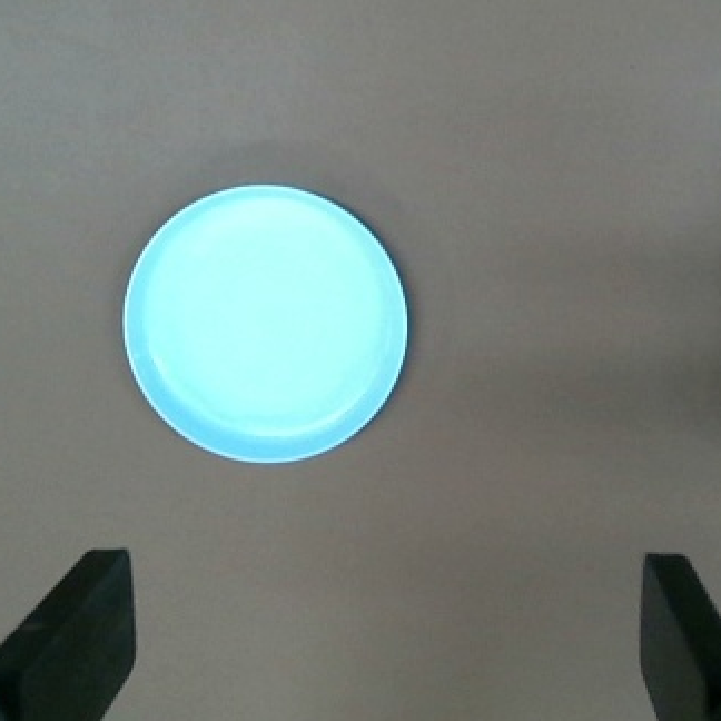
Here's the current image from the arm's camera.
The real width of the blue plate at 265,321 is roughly 0.187 meters.
